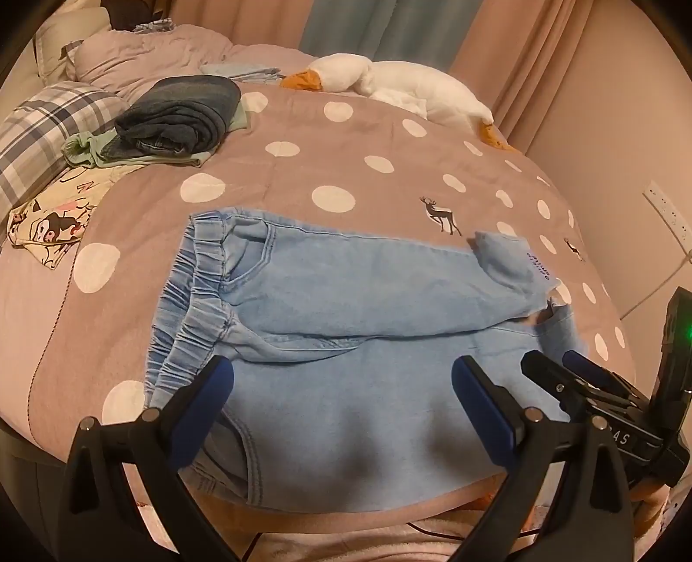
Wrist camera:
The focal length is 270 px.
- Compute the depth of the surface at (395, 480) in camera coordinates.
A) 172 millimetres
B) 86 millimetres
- A) 172 millimetres
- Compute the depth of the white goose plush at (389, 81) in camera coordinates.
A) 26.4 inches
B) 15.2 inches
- A) 26.4 inches
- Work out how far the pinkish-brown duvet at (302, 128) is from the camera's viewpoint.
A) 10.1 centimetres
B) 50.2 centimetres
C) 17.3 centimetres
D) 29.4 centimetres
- B) 50.2 centimetres
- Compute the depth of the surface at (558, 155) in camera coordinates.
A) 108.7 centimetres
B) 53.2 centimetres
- A) 108.7 centimetres
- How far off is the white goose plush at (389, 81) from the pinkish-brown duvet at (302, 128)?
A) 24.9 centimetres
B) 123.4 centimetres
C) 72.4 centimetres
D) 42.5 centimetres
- D) 42.5 centimetres
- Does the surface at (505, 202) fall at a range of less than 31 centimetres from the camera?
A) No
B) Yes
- A) No
